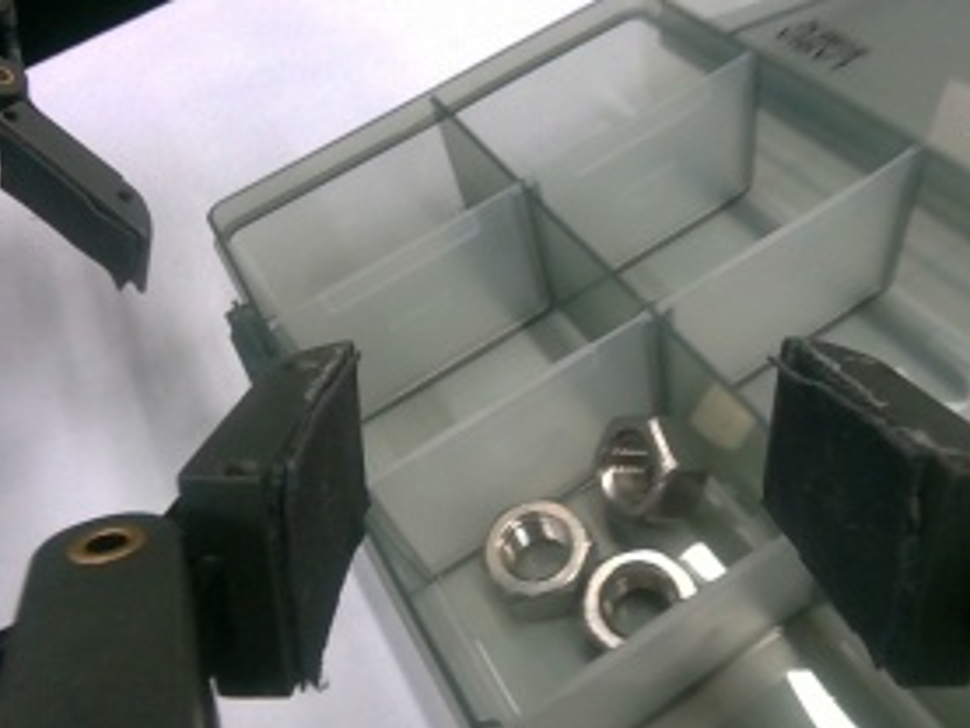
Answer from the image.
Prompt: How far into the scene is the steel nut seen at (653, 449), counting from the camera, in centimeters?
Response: 15.6

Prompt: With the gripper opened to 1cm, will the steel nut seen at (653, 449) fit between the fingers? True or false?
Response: false

